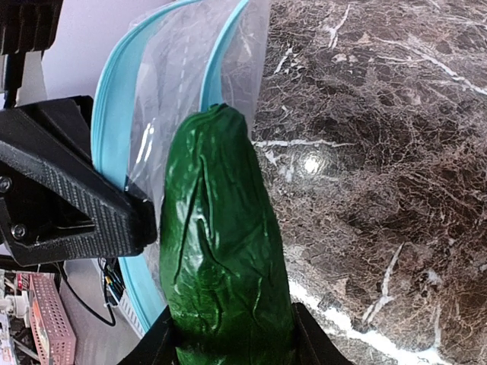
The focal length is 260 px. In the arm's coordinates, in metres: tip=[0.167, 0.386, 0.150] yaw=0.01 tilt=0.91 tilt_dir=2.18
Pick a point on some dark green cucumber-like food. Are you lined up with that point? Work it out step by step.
Dark green cucumber-like food: pixel (224, 275)
Going straight down, the gripper lands at: (336, 277)
Error right in the picture ~ 0.018 m, ignoring height (the point only appears left of the landing spot because of the viewpoint)
Error up in the picture ~ 0.020 m
Picture right, in the arm's axes = (cos(yaw), sin(yaw)) = (cos(0.01), sin(0.01)) = (1.000, 0.010)
Picture up, in the arm's axes = (-sin(yaw), cos(yaw)) = (-0.010, 1.000)
Move = error right * picture right + error up * picture up = 0.018 * (1.000, 0.010) + 0.020 * (-0.010, 1.000) = (0.018, 0.020) m
New position = tip + move = (0.167, 0.386) + (0.018, 0.020) = (0.185, 0.406) m
Length of the move = sqrt(0.018**2 + 0.020**2) = 0.027 m
Lined up (within 0.02 m)? 0.027 >= 0.02, so no
